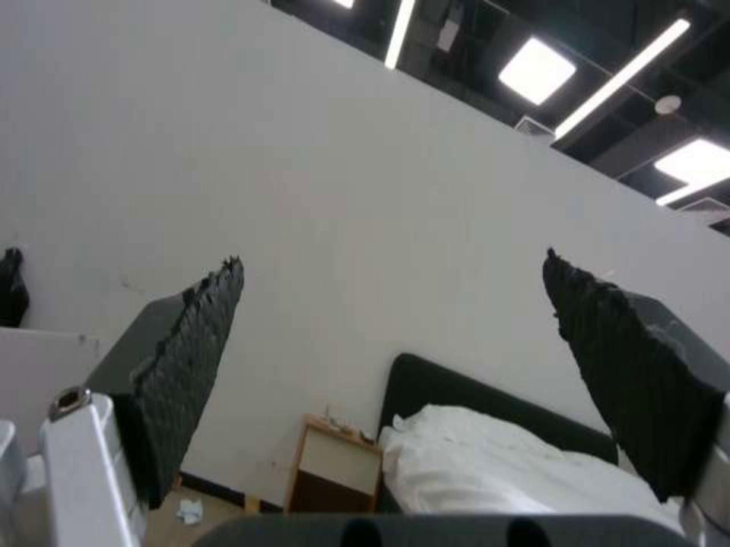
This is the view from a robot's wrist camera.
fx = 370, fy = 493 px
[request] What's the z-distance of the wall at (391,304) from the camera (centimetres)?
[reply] 208.0
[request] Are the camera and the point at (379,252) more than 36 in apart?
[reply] Yep.
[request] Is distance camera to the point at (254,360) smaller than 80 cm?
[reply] Nope.
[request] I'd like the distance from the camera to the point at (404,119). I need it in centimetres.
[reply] 219.7
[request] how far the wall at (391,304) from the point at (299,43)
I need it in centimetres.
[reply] 123.9
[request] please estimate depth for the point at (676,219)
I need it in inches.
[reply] 95.6
